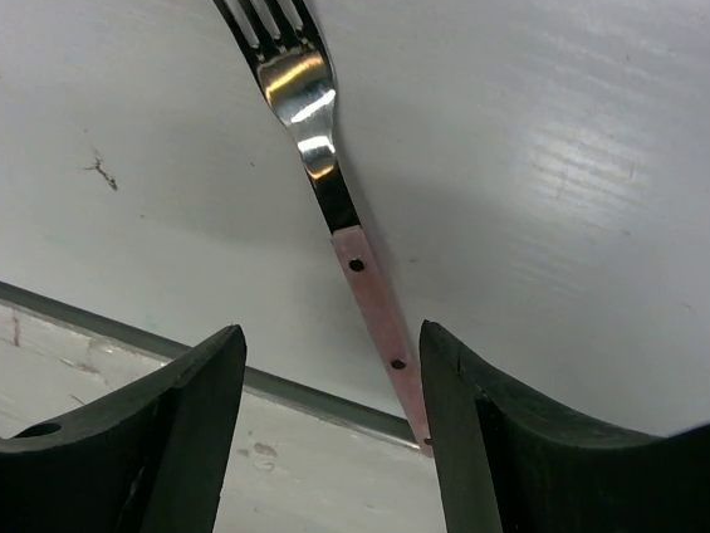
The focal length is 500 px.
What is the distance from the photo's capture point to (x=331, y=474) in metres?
0.24

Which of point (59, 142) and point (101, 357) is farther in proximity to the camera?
point (101, 357)

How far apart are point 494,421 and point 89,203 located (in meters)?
0.17

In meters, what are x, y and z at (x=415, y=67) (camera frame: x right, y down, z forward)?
(0.017, -0.057, 0.141)

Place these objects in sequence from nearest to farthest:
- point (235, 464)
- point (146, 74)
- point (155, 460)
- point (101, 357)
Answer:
1. point (155, 460)
2. point (146, 74)
3. point (101, 357)
4. point (235, 464)

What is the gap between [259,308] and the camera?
0.20 metres

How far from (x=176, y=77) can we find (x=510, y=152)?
0.11 meters

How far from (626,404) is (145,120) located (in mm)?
206

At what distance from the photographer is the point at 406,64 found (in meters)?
0.14

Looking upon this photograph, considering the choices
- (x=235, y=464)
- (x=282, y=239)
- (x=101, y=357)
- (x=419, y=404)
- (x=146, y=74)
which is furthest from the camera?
(x=235, y=464)

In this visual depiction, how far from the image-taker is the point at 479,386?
0.09 m

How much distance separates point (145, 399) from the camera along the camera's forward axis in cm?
8.8

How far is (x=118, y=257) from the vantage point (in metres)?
0.20

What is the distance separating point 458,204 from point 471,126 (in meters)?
0.03

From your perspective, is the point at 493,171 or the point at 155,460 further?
the point at 493,171

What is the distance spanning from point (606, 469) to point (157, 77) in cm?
16.0

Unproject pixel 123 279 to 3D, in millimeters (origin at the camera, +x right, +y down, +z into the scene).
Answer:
(-97, 6, 205)

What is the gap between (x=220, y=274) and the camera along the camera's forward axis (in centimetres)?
19.5

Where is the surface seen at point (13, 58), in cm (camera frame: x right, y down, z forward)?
(-11.3, -6.9, 16.1)

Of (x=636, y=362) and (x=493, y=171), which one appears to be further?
(x=636, y=362)

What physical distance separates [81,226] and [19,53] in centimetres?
6.4

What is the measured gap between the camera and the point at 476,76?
5.49 inches

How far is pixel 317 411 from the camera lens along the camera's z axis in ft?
0.73
